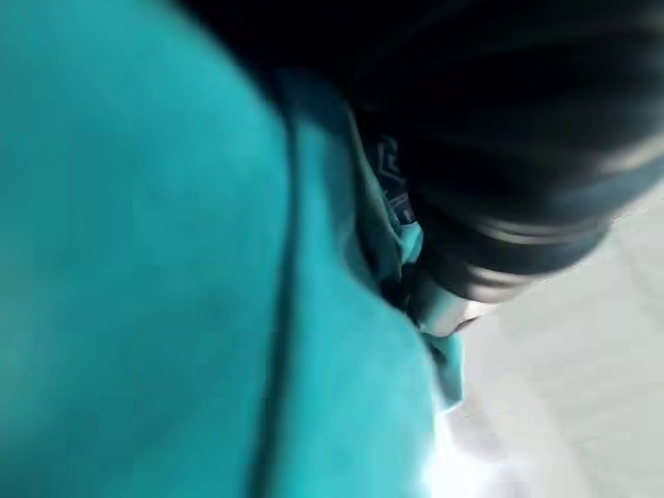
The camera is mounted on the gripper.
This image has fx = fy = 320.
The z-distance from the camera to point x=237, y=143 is 7.9 cm.
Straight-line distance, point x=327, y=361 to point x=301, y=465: 2.0 cm.
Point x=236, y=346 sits 6.3 cm from the camera.
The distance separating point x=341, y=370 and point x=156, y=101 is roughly 6.8 cm.
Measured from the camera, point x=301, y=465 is 6.2 cm away.
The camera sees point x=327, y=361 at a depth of 7.3 cm.
